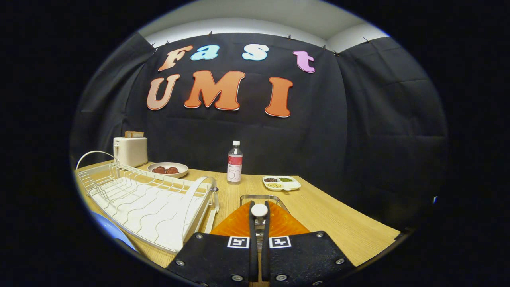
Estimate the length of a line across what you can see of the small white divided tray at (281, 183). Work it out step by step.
Real size ~ 15.3 cm
Edge pixels: (263, 183), (300, 183)
Size in the image = 300 - 263 = 37 px
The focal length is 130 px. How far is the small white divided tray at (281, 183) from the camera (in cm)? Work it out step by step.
Distance = focal length * real size / size in the image = 130 * 15.3 / 37 = 53.8 cm
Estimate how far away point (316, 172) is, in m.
0.767
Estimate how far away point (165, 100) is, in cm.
64.7
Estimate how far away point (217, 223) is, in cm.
21.7
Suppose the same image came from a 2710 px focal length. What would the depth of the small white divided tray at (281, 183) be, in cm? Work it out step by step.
Distance = focal length * real size / size in the image = 2710 * 15.3 / 37 = 1120.6 cm
